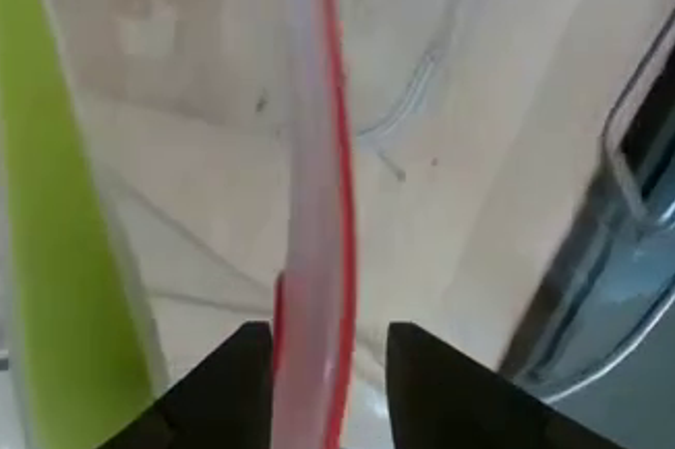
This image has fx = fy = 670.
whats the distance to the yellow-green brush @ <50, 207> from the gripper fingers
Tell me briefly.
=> Distance is 4.7 centimetres.
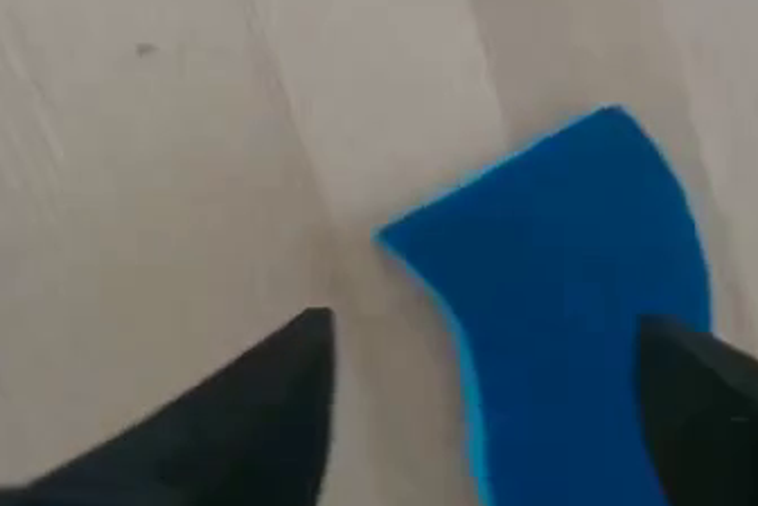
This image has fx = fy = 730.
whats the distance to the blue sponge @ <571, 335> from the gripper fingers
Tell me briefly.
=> Distance is 6.9 centimetres.
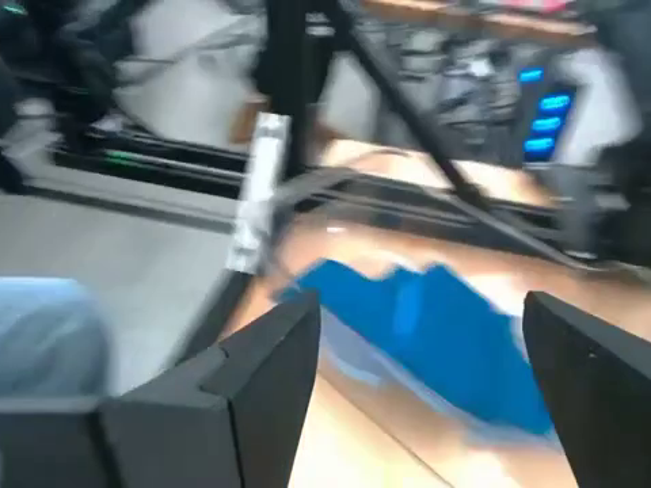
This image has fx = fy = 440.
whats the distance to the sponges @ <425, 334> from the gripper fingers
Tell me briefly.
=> Distance is 24.1 centimetres.
